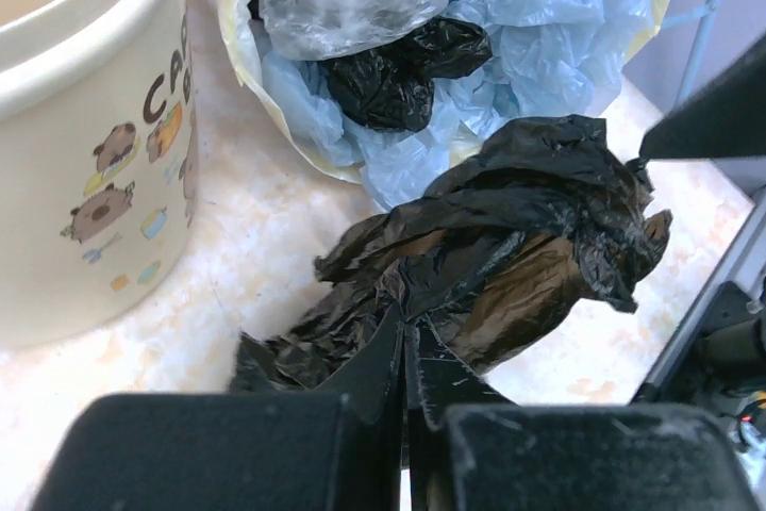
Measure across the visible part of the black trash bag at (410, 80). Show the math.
Real span ≈ 11.4 cm
Endpoints: (342, 107), (491, 49)
Span in pixels = √((491 − 342)² + (107 − 49)²) = 160 px
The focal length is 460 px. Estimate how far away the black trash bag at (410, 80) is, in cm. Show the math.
Distance from the camera = focal length × real span / span in pixels = 460 × 11.4 / 160 = 32.8 cm
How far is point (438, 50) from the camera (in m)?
0.30
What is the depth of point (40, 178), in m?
0.15
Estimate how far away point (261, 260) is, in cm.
35.8
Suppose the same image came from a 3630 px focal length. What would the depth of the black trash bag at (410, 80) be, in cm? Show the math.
Distance from the camera = focal length × real span / span in pixels = 3630 × 11.4 / 160 = 258.6 cm
